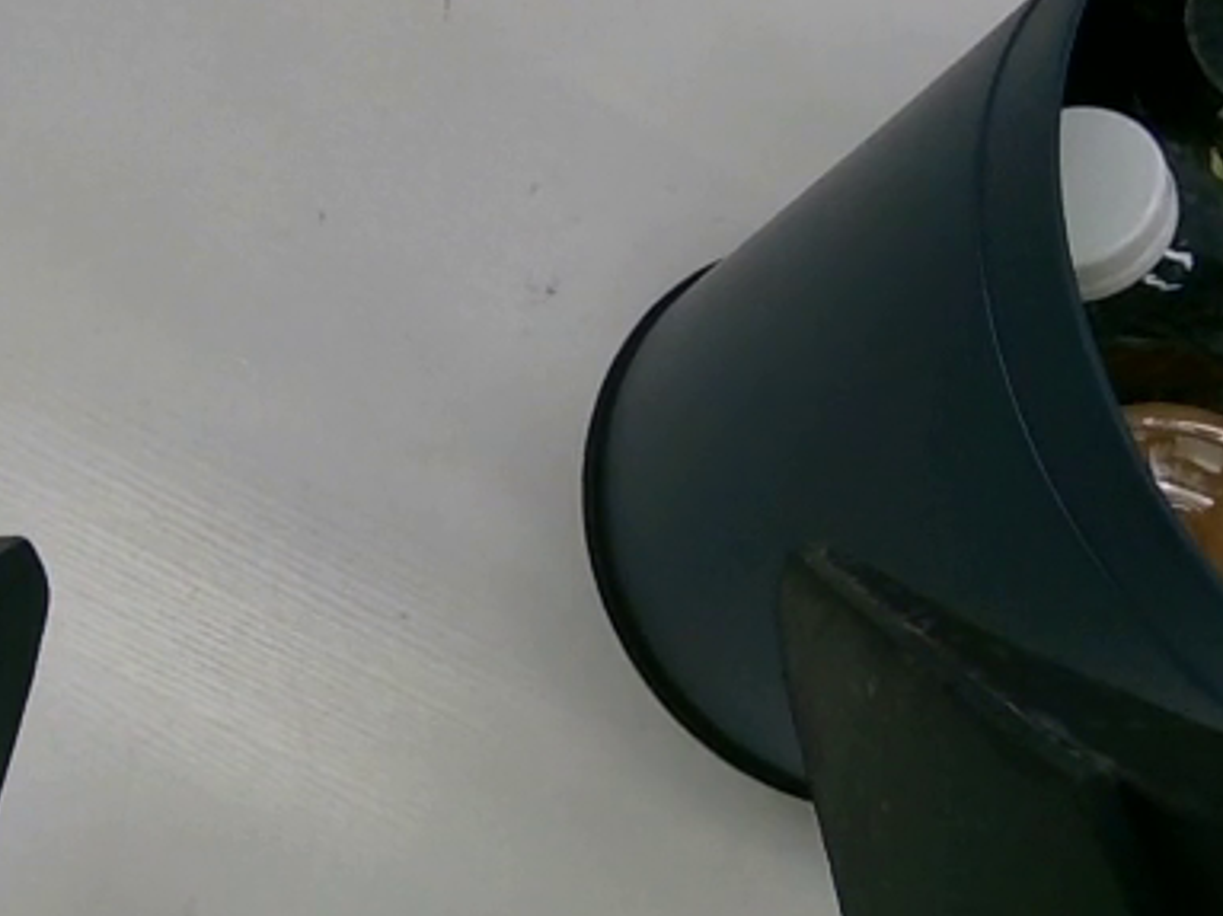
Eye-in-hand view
How much jaw opening does the white cap near x=1119, y=189 require? [inches] About 0.9 inches
Please report the distance between the lens and the white cap near x=1119, y=189. [inches] About 10.1 inches
Report the longest visible dimension of the white cap near x=1119, y=189. [inches] About 1.5 inches
